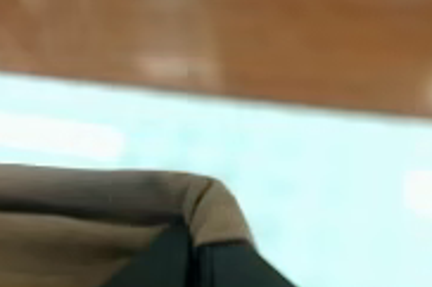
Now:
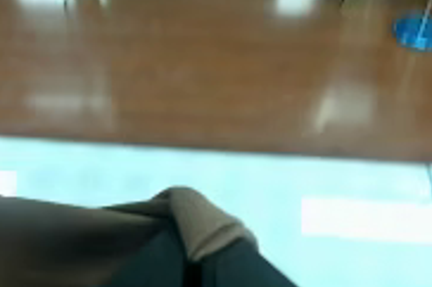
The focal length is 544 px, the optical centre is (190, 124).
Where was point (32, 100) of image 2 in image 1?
[142, 58]
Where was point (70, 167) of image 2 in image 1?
[174, 124]
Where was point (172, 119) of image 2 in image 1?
[281, 84]
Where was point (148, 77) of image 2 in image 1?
[260, 39]
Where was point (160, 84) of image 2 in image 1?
[272, 47]
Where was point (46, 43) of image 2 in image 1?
[160, 3]
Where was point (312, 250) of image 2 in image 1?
[427, 231]
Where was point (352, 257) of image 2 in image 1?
out of view
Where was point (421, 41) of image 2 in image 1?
out of view
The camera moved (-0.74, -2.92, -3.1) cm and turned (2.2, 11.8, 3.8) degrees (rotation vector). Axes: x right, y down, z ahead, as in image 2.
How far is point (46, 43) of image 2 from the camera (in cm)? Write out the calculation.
Match in image 1: (160, 3)
Lens distortion: small
Corrected for the turn = (160, 3) rotated by (-2.2, -11.8, -3.8) degrees = (38, 27)
Disparity in y = 27 - 43 = -16 px
Pixels from centre = 27 - 124 = -97 px
Depth = (focal length × move down - pixels from centre × move ahead) / disparity = (544 × (-2.92) - (-97) × (-3.1)) / (-16) = (-1588.48 - 300.7) / (-16) = -1889.18 / (-16) = 118.1 cm
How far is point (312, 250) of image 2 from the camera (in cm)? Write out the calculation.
Match in image 1: (427, 231)
Lens distortion: small
Corrected for the turn = (427, 231) rotated by (-2.2, -11.8, -3.8) degrees = (311, 234)
Disparity in y = 234 - 250 = -16 px
Pixels from centre = 234 - 124 = 110 px
Depth = (focal length × move down - pixels from centre × move ahead) / disparity = (544 × (-2.92) - 110 × (-3.1)) / (-16) = (-1588.48 - (-341)) / (-16) = -1247.48 / (-16) = 78.0 cm
